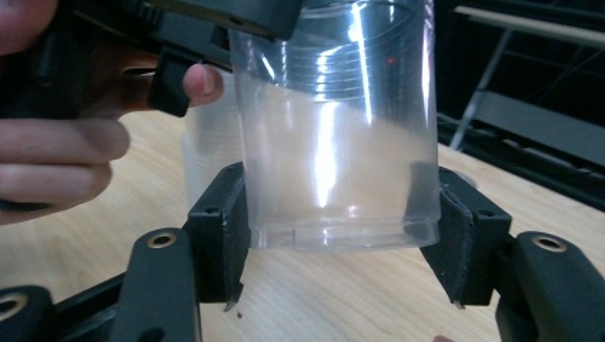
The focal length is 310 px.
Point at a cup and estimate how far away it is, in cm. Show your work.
Location: (334, 87)
Endpoints: (242, 128), (436, 121)
Size in pixels = sqrt((436 - 242)**2 + (128 - 121)**2) = 194 px
True size ~ 4.7 cm
Distance = focal length * true size / size in pixels = 310 * 4.7 / 194 = 7.5 cm
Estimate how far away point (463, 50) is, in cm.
156.5
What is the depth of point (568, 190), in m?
1.565
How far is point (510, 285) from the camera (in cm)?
6.5
